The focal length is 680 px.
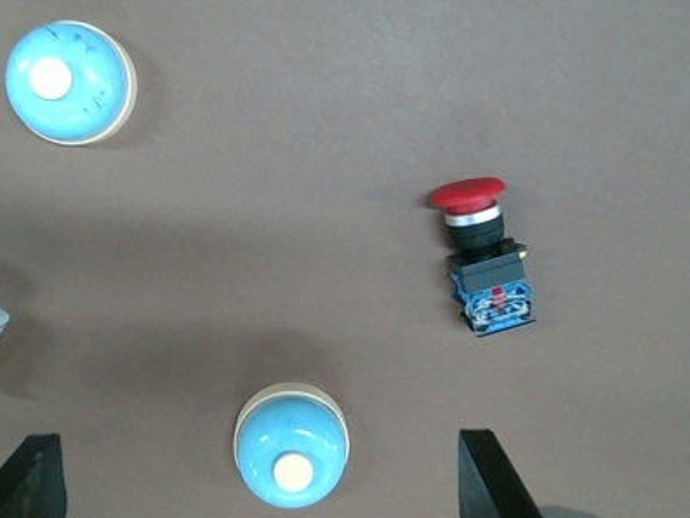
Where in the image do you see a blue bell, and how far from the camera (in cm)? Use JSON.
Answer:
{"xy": [291, 444], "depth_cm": 35.1}

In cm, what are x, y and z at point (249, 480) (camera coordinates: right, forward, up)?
(-5.1, 36.0, -11.5)

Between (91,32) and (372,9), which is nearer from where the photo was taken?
(91,32)

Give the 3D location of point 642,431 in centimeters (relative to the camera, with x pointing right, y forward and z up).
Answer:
(17.2, 40.9, -9.9)

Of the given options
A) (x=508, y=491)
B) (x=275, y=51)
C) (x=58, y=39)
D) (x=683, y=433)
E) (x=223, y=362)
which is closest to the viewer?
(x=508, y=491)

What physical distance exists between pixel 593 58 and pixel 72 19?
282 millimetres

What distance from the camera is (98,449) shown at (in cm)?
38.2

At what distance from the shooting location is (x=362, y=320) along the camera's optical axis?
38.2 centimetres

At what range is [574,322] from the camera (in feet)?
1.290

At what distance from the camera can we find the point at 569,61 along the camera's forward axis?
1.197 ft

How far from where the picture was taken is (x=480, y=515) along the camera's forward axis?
136mm

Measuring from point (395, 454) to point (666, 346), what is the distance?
167 mm

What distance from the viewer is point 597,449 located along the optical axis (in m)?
0.409

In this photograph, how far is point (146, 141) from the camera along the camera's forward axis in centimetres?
35.3

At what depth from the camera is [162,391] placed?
379 mm

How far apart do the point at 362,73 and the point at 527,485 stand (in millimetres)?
255

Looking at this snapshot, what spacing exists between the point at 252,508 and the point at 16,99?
259mm

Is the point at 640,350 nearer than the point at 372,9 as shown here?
No
